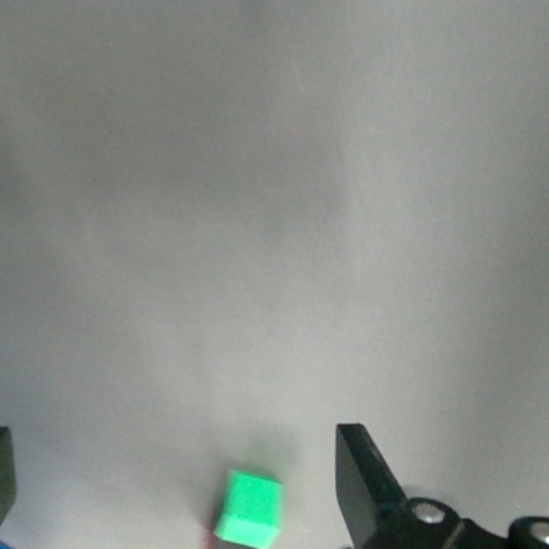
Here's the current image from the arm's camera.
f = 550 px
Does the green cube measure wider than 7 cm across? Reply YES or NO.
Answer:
NO
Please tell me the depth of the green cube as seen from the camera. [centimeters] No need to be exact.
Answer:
about 37 cm
